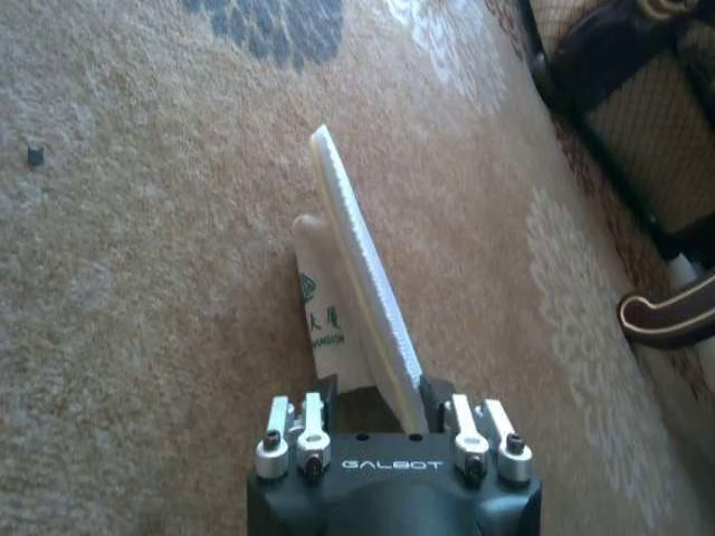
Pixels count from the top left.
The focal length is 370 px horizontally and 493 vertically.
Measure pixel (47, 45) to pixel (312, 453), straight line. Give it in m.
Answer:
approximately 0.227 meters
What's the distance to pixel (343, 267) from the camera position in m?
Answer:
approximately 0.231 meters
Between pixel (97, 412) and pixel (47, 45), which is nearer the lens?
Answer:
pixel (97, 412)
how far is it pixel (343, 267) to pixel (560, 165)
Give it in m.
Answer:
approximately 0.769 meters
